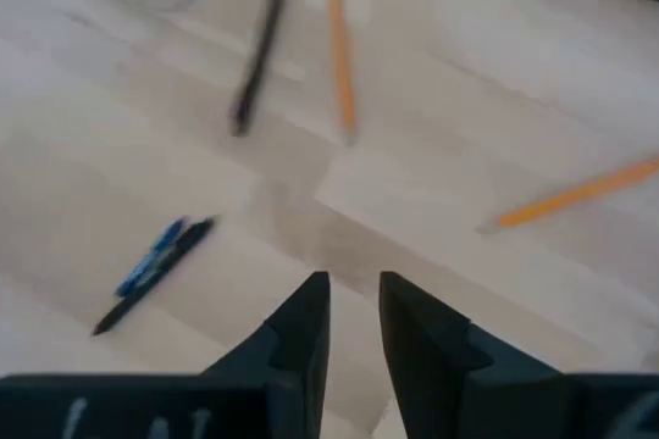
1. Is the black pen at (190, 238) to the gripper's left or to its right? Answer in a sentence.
Measured against the claw, the black pen at (190, 238) lies left.
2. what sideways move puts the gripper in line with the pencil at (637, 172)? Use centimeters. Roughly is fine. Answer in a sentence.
The TCP must translate sideways to align with the pencil at (637, 172), by 21 centimetres to the right.
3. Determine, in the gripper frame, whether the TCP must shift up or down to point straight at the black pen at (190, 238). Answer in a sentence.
To aim directly at the black pen at (190, 238), the end effector must shift, in its own frame, down.
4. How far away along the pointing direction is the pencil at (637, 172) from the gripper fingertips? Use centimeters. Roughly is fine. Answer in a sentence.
Only counting the approach direction, the pencil at (637, 172) is forward of the fingertip plane by 18 centimetres.
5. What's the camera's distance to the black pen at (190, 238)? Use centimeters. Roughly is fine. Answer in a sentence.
Along the camera's viewing axis, the black pen at (190, 238) is 33 centimetres out.
